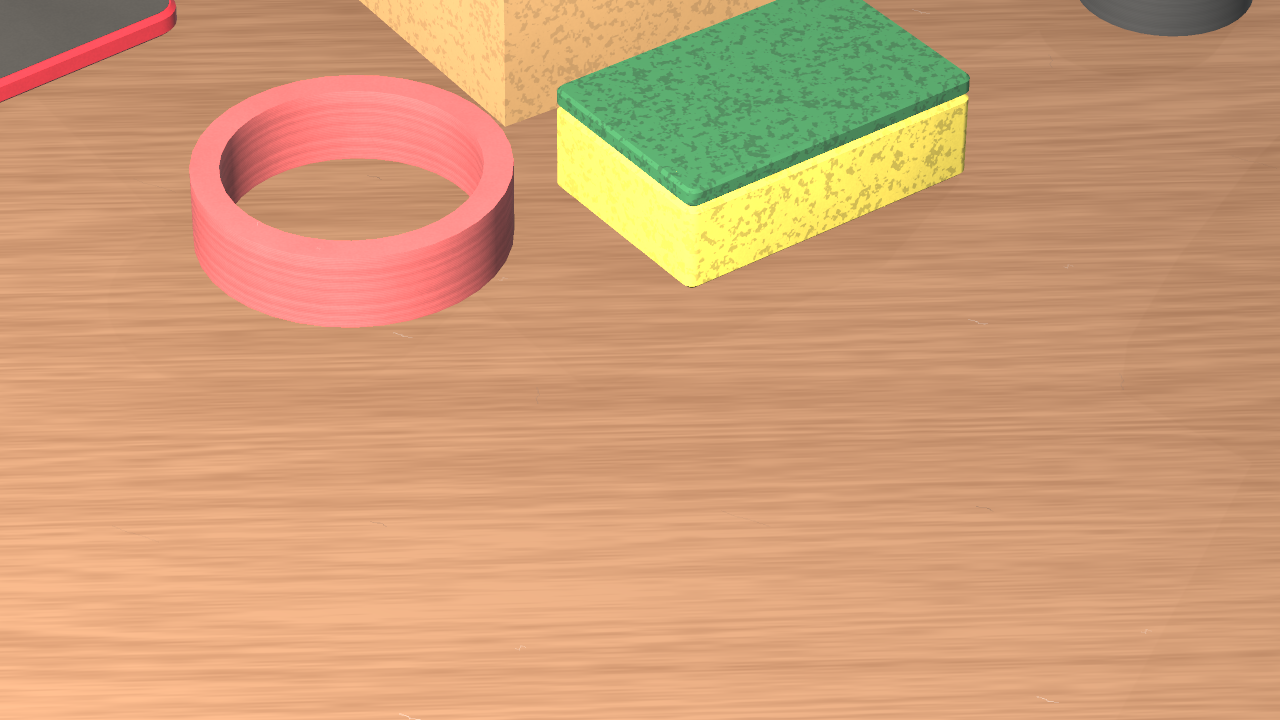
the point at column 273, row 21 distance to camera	1.44 metres
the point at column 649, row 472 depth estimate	1.27 metres
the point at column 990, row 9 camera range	1.45 metres
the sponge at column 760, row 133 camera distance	1.33 metres
